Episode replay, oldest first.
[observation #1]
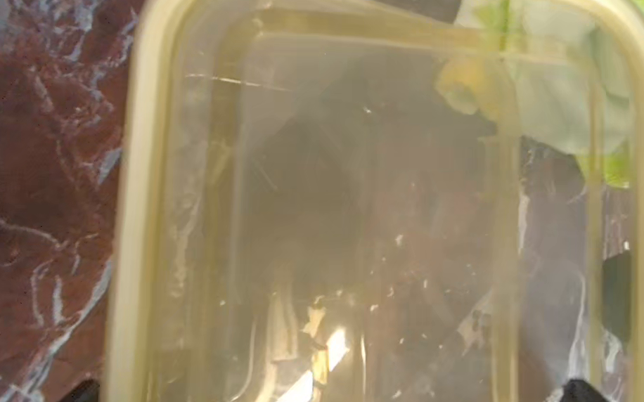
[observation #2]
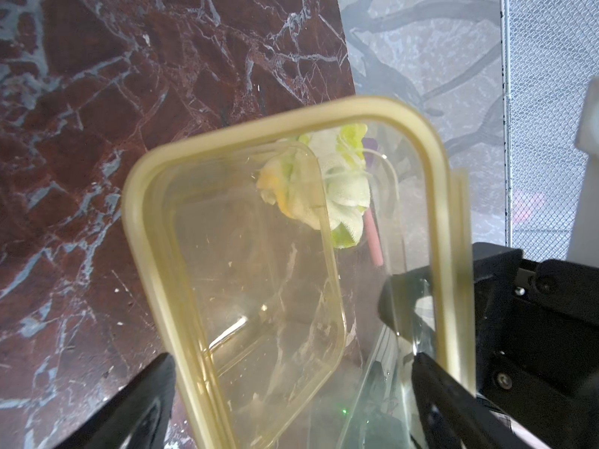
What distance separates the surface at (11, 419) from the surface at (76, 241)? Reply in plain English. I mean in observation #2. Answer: It's about 7.8 cm.
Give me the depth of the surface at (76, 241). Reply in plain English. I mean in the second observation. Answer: The depth is 13.2 cm.
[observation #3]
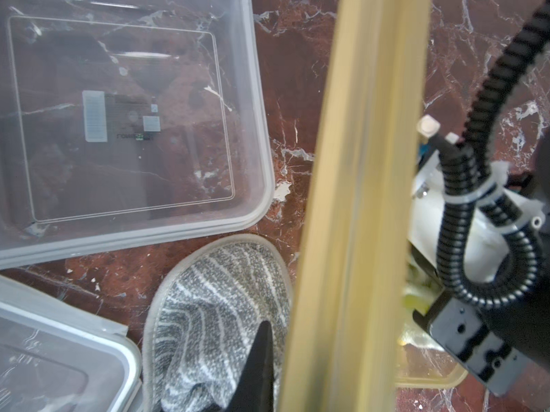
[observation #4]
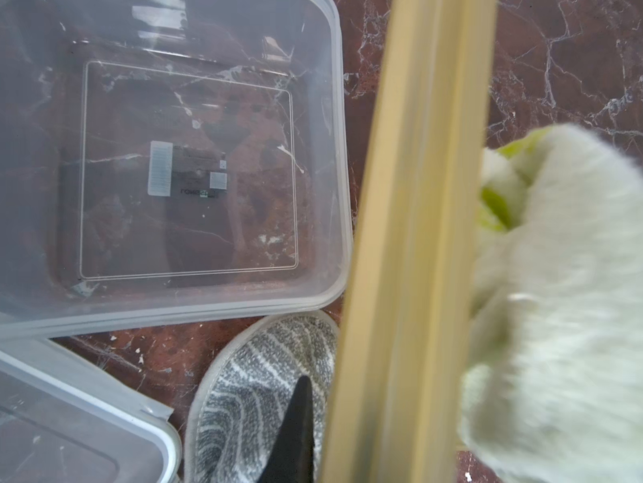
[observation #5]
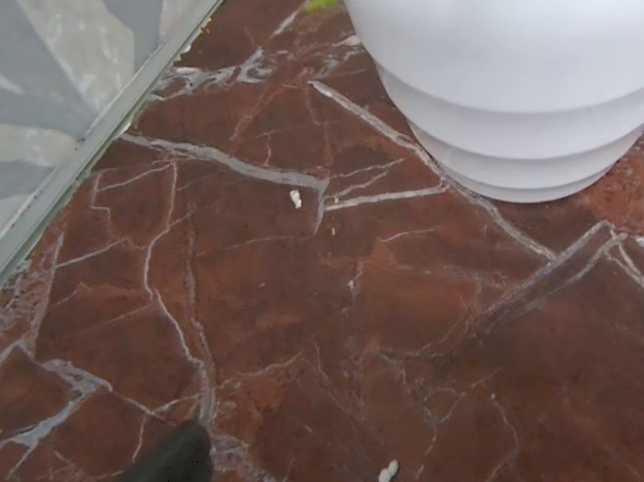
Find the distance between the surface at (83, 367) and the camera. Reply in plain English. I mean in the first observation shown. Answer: Looks like 15.1 cm.
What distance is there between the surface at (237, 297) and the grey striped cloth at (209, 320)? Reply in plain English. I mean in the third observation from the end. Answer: approx 2.1 cm
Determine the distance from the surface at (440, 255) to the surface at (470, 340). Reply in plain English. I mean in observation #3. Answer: Around 5.9 cm.
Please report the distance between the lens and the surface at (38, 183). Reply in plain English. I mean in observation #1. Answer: Around 14.2 cm.
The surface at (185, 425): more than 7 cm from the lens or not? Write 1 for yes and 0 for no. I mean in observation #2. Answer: 1
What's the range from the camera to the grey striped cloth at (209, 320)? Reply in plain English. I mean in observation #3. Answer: That's 15.7 cm.
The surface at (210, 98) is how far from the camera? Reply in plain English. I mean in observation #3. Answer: 19.8 cm.
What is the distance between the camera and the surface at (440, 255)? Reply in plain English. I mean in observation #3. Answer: About 9.2 cm.
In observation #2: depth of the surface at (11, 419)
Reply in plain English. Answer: It's about 11.2 cm away.
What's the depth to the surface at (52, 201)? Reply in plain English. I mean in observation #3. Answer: Around 17.2 cm.
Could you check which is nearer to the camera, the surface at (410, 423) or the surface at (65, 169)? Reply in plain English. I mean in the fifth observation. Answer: The surface at (410, 423), I think.
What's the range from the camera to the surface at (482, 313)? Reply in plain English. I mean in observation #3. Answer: 10.9 cm.
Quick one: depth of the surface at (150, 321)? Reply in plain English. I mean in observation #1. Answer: Approximately 8.2 cm.
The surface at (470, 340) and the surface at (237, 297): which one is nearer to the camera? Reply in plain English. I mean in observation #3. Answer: The surface at (470, 340), I think.
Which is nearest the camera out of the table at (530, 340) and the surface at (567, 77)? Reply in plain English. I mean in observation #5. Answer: The surface at (567, 77).
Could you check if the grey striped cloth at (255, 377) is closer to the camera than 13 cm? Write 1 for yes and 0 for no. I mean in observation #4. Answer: 0
